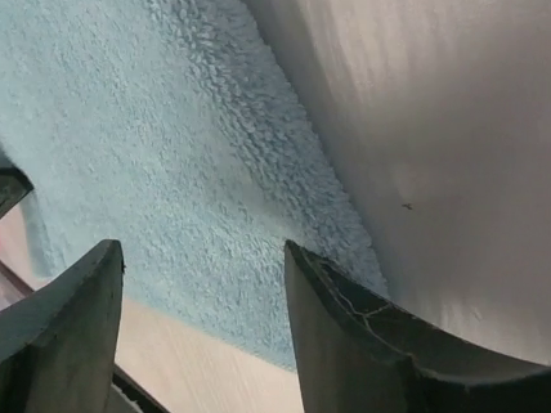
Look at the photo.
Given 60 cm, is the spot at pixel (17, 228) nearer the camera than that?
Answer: Yes
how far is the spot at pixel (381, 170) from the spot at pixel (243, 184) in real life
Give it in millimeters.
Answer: ~46 mm
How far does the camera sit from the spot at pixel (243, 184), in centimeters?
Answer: ~15.4 cm
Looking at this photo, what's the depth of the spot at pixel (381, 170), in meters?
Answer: ~0.120 m
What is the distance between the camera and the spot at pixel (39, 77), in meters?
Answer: ~0.223 m
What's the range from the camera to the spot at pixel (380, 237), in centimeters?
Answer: ~13.1 cm
